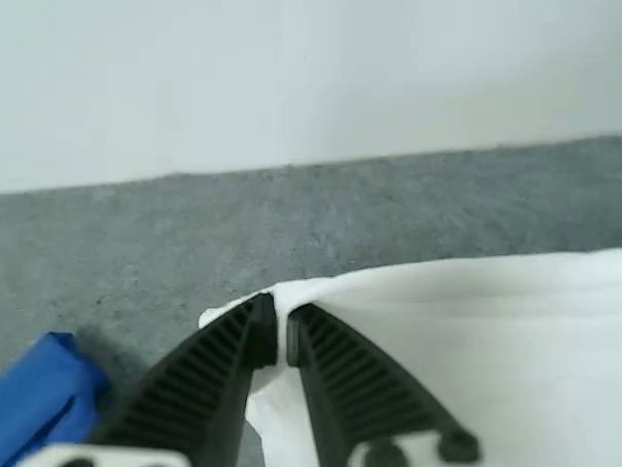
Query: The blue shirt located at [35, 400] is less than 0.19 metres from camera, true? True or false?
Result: False
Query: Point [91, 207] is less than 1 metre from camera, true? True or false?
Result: True
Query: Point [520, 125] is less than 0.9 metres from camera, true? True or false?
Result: True
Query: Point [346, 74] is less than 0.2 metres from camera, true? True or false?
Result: False
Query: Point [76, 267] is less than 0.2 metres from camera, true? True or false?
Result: False
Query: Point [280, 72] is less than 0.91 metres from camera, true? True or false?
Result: True
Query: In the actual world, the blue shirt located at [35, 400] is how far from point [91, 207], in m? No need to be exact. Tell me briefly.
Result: About 0.20 metres, straight-line.
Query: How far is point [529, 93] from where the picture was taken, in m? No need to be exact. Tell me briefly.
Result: Roughly 0.42 metres from the viewpoint.
